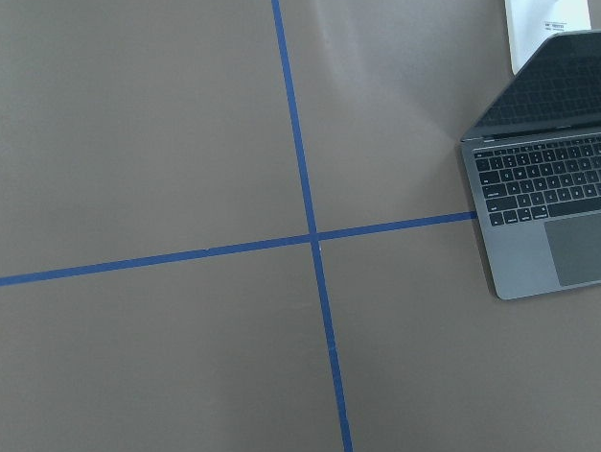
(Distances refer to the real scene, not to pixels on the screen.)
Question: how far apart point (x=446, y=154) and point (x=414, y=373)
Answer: 11.2 inches

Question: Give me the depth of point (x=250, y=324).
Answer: 21.1 inches

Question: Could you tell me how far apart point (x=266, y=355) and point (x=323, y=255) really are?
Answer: 5.5 inches

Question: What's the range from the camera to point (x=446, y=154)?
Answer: 23.5 inches

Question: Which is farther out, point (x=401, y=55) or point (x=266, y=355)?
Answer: Point (x=401, y=55)

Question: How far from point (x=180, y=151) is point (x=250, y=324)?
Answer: 9.3 inches

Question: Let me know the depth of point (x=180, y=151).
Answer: 22.5 inches

